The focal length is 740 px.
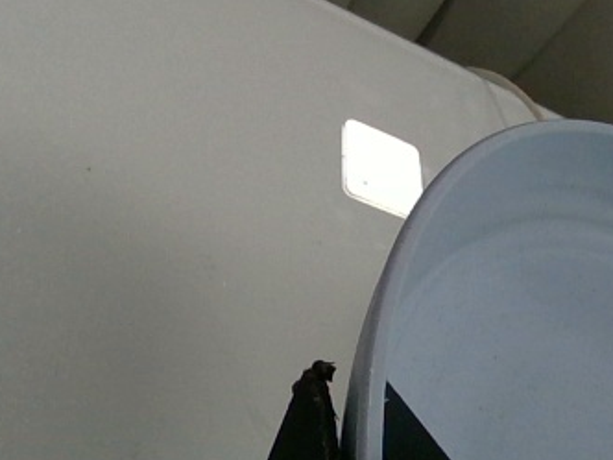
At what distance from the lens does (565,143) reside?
0.491 feet

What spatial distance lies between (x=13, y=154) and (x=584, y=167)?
1.063 ft

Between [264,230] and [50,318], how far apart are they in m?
0.16

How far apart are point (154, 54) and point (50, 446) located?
27.9 centimetres

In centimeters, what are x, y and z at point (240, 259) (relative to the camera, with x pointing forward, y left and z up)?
(44.5, 4.0, -1.8)

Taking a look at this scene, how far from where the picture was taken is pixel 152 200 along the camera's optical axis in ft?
1.42

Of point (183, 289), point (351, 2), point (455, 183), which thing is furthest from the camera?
point (351, 2)

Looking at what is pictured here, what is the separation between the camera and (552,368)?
0.15 meters

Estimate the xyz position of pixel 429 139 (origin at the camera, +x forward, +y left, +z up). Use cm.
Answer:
(62.5, -10.2, 7.6)

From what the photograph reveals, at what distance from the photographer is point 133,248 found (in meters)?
0.41

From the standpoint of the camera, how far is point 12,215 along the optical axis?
1.229ft

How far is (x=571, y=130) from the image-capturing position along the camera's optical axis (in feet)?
0.49

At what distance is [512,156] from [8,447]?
0.872ft

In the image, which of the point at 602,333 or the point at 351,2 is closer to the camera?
the point at 602,333

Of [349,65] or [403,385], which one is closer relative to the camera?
[403,385]

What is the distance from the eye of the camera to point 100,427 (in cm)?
34.2

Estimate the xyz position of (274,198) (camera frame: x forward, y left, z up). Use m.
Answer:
(0.487, 0.022, 0.021)

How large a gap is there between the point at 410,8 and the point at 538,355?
754 mm

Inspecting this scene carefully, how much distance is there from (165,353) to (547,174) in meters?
0.27

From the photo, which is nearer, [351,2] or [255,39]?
[255,39]

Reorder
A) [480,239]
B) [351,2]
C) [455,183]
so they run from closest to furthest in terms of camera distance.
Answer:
[455,183] → [480,239] → [351,2]

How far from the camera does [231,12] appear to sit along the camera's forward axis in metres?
0.57

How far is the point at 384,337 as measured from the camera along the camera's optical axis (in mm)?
94
